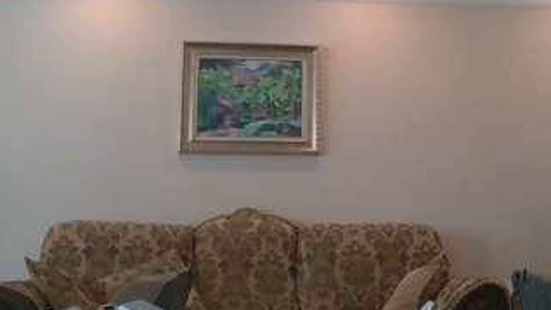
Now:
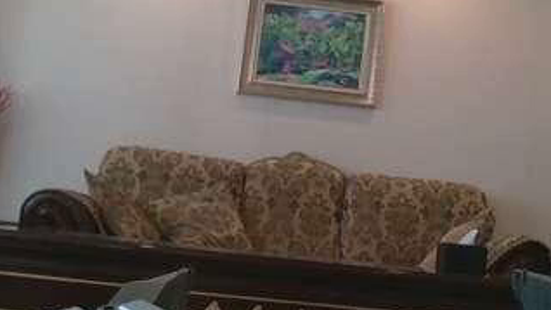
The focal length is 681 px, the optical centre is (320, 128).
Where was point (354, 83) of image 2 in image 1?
[296, 132]
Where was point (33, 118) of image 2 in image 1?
out of view
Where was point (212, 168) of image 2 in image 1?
[159, 236]
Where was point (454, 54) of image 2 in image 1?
[394, 93]
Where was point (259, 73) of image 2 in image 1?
[199, 131]
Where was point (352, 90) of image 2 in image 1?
[295, 139]
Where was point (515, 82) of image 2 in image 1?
[456, 114]
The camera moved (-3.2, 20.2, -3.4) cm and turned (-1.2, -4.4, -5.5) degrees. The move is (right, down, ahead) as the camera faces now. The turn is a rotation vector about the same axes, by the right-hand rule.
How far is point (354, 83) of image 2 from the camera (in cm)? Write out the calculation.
In image 1: (296, 132)
Lens distortion: small
Without the rotation = (296, 132) rotated by (1.2, 4.4, 5.5) degrees = (349, 118)
Shift in y = 118 − 83 = 35 px
Pixels from centre = 118 − 128 = -10 px
Depth = (focal length × move down − pixels from centre × move ahead) ÷ shift = (681 × 20.2 − (-10) × (-3.4)) ÷ 35 = (13756.2 − 34) ÷ 35 = 13722.2 ÷ 35 = 392.1 cm
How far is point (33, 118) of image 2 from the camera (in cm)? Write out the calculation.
In image 1: out of view, so can't triangulate
Depth ≈ 379.8 cm
